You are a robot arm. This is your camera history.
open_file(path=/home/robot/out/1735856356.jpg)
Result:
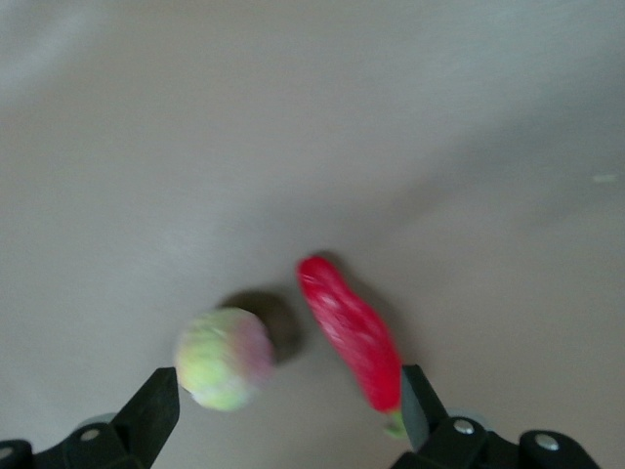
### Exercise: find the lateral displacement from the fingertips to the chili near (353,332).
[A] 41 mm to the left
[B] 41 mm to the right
B

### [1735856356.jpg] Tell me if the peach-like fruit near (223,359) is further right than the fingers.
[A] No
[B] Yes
A

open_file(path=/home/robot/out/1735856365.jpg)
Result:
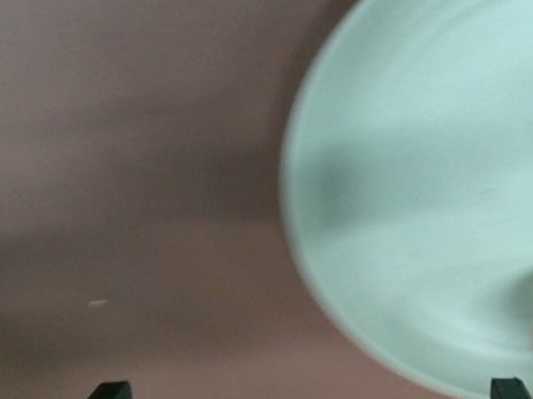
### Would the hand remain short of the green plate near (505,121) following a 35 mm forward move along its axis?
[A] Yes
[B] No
A

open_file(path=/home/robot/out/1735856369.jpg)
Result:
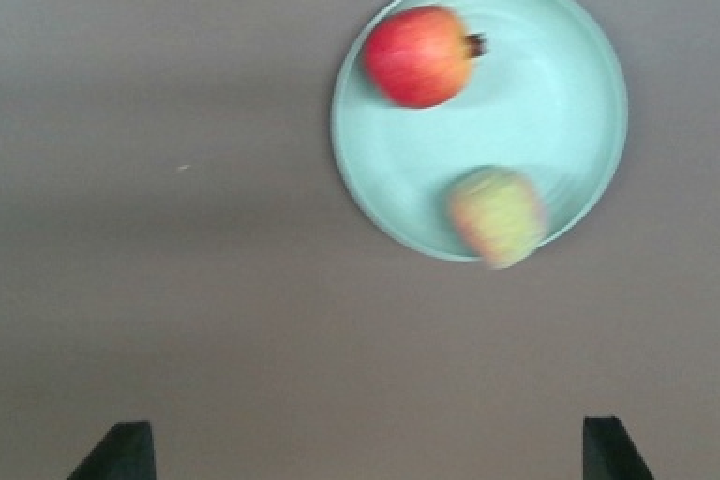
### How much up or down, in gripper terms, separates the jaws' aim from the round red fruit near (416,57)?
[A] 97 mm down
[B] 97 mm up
B

